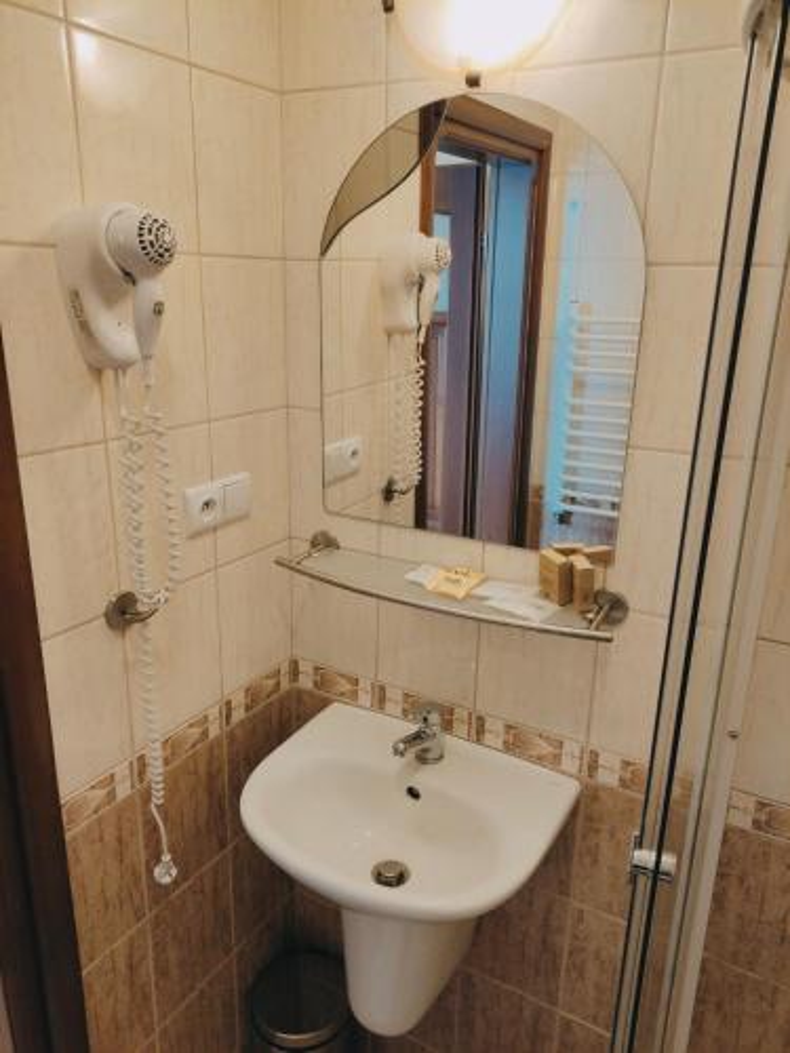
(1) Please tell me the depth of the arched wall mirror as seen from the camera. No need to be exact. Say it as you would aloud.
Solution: one hundred forty-three centimetres
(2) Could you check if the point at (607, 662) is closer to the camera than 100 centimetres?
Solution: no
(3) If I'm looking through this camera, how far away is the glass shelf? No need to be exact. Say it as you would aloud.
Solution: one hundred forty-six centimetres
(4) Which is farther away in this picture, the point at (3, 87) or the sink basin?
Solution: the sink basin
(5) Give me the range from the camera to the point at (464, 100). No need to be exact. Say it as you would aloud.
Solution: one hundred thirty-six centimetres
